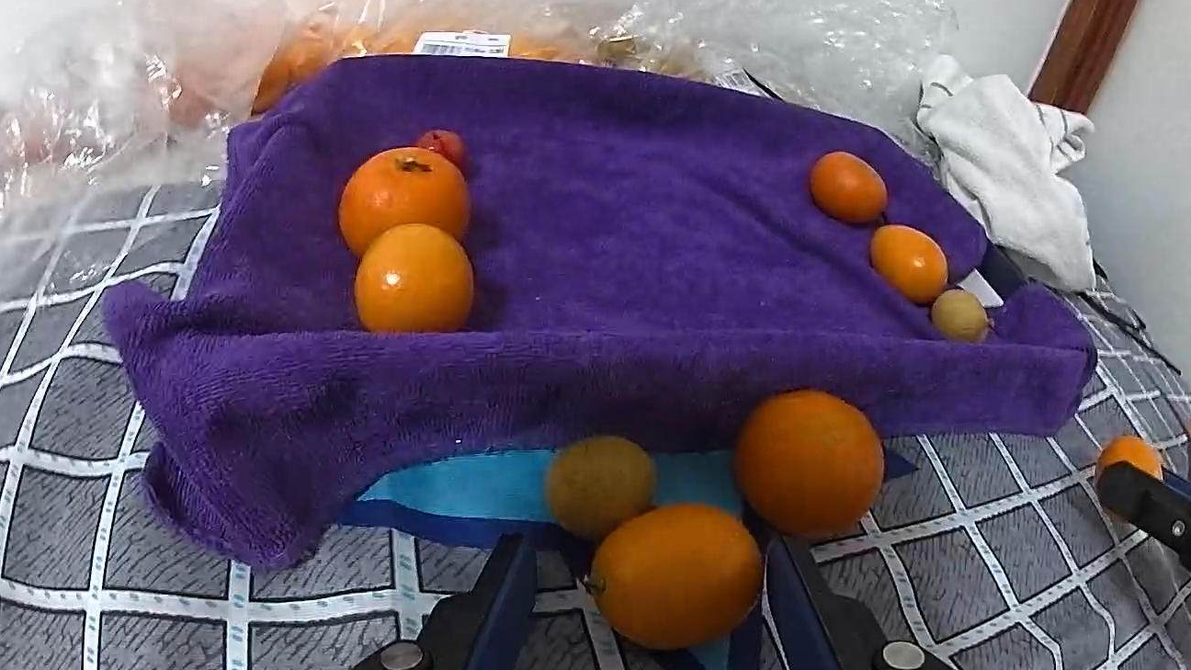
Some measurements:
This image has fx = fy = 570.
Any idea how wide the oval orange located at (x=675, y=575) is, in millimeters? 35 mm
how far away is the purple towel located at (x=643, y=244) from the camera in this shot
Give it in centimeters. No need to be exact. 21 cm
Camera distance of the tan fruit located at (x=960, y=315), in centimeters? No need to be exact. 21 cm
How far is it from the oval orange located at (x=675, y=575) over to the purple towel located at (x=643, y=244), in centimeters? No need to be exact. 14 cm
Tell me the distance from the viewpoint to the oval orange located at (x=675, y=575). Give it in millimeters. 105 mm
